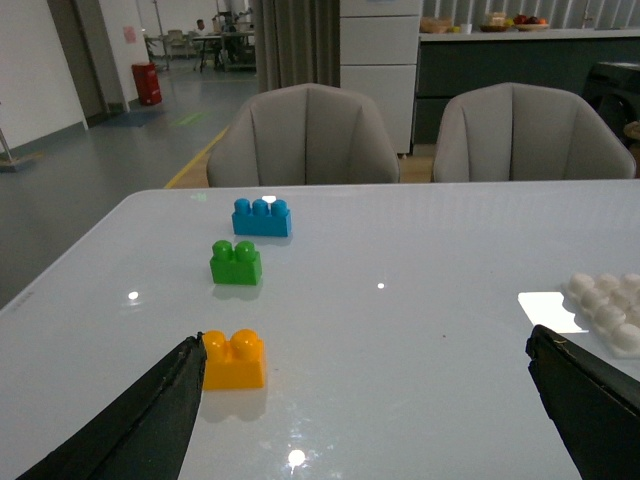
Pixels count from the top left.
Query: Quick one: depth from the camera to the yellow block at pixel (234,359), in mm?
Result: around 384 millimetres
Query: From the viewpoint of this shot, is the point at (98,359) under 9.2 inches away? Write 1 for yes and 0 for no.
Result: 0
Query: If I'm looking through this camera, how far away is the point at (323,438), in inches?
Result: around 13.9 inches
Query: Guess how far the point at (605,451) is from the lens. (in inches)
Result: around 3.0 inches
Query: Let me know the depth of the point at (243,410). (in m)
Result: around 0.381 metres
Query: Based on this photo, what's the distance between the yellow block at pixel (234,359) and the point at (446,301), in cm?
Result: around 28.2 centimetres
